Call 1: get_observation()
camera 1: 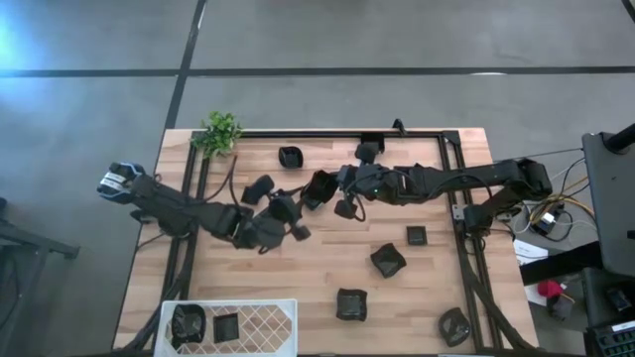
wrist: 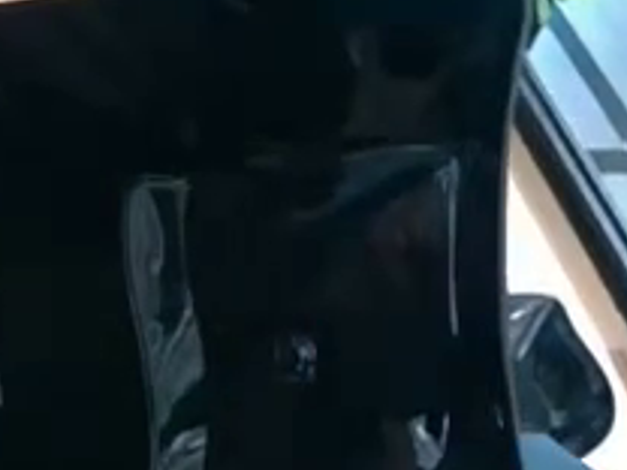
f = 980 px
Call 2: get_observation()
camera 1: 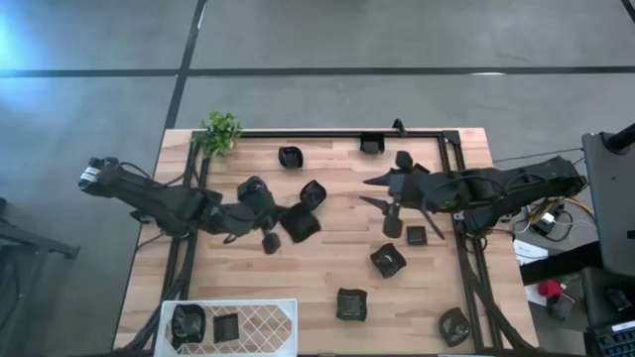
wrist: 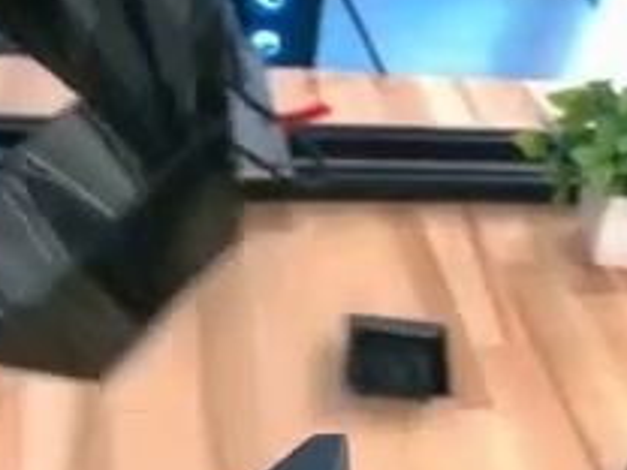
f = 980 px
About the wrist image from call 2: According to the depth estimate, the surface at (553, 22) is 3032 millimeters from the camera.
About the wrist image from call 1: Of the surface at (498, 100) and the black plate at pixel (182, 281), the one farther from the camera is the black plate at pixel (182, 281).
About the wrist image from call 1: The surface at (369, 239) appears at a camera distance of 124 millimeters.
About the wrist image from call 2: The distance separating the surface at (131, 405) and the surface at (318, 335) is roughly 123 millimeters.
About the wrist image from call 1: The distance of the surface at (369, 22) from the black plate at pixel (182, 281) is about 48 millimeters.
